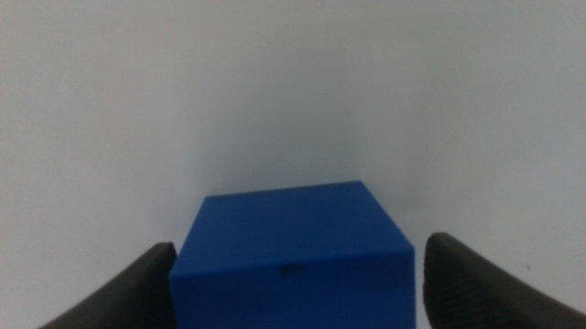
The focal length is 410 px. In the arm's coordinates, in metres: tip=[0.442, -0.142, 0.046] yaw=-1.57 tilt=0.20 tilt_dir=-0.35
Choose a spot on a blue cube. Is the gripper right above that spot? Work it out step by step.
Blue cube: pixel (293, 251)
Going straight down, the gripper lands at: (310, 266)
Offset right in the image ~ -0.005 m
Offset up in the image ~ 0.013 m
Image right, in the arm's axes = (cos(yaw), sin(yaw)) = (cos(-1.57), sin(-1.57)) = (0.001, -1.000)
Image up, in the arm's axes = (-sin(yaw), cos(yaw)) = (1.000, 0.001)
Move = offset right * image right + offset up * image up = -0.005 * (0.001, -1.000) + 0.013 * (1.000, 0.001) = (0.013, 0.005) m
Goal = tip + move = (0.442, -0.142) + (0.013, 0.005) = (0.455, -0.137) m
Length of the move = sqrt(0.013**2 + 0.005**2) = 0.014 m
Lined up (within 0.02 m)? 0.014 < 0.02, so yes
